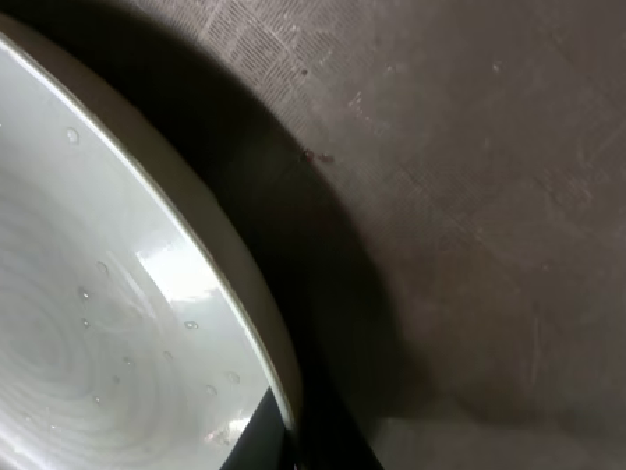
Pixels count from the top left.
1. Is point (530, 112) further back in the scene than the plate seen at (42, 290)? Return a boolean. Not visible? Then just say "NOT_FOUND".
false
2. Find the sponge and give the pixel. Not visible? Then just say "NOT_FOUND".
NOT_FOUND
